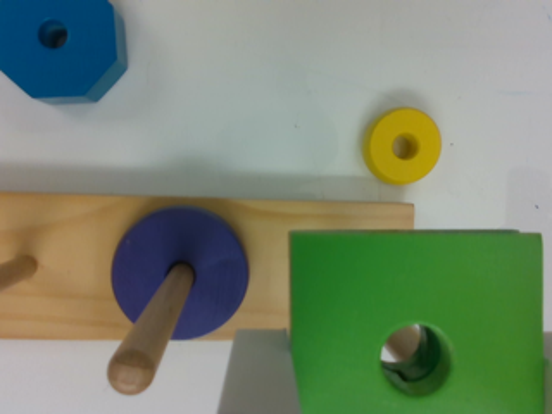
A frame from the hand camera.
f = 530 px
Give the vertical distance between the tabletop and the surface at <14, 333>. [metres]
0.020 m.
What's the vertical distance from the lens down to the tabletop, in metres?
0.335 m.
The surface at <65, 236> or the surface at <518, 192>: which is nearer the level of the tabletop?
The surface at <518, 192>.
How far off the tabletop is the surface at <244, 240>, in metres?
0.020 m.
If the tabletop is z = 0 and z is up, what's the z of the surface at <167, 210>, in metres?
0.039 m.
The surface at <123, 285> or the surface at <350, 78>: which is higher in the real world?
The surface at <123, 285>.
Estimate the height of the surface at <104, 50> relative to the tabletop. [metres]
0.027 m.
